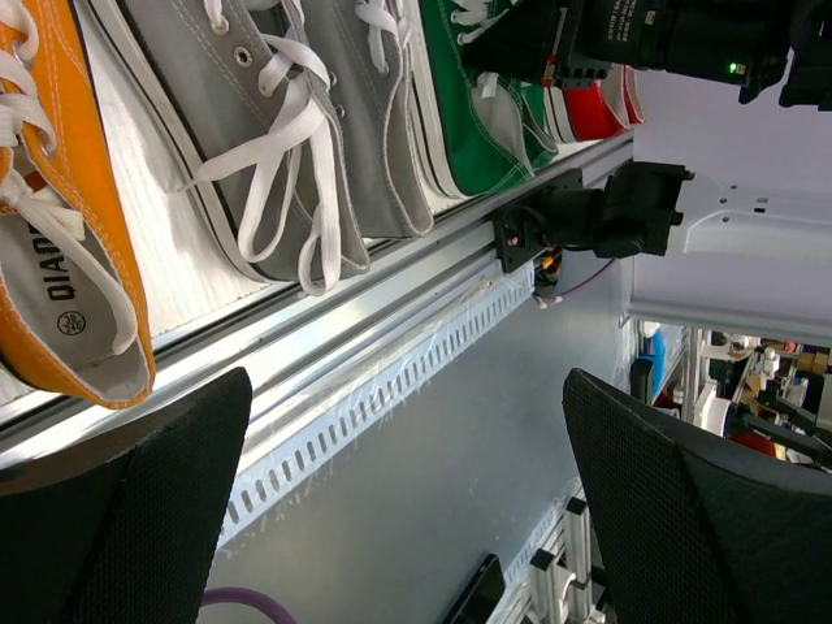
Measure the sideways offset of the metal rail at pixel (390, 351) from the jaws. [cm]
left by 1.7

